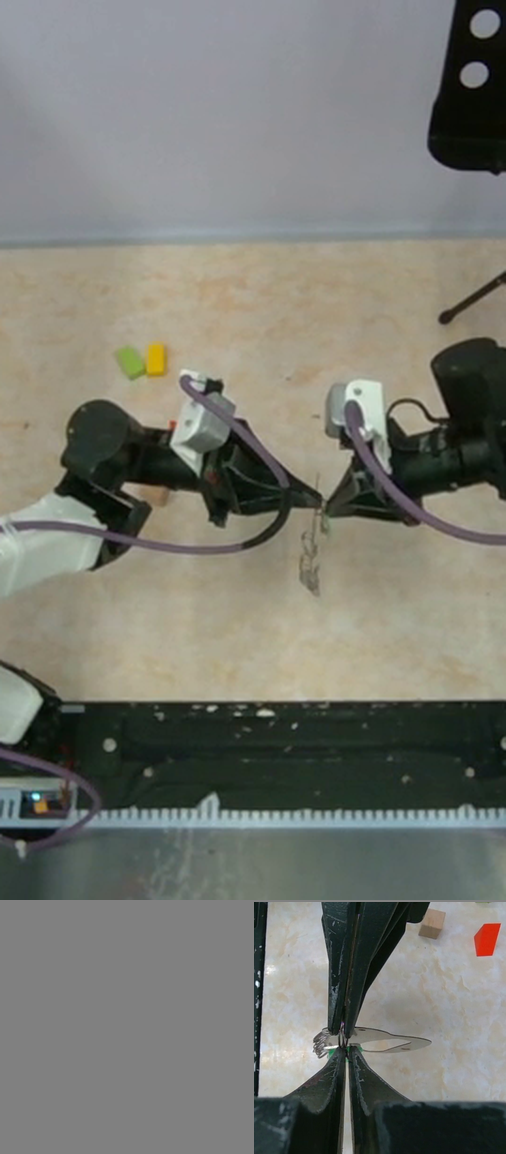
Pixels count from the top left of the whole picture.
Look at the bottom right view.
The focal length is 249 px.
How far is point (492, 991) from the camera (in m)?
0.37
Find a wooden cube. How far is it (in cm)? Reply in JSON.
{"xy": [431, 923], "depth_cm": 36.6}
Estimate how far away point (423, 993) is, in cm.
37.4
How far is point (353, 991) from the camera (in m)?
0.11
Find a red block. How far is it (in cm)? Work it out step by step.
Location: (486, 939)
Edge pixels: (480, 956), (489, 923)
Size in the image = √((489 - 480)² + (956 - 923)²) = 34 px
Actual size ≈ 4.9 cm
Distance from the camera = focal length · actual size / size in the image = 249 · 4.9 / 34 = 35.9 cm
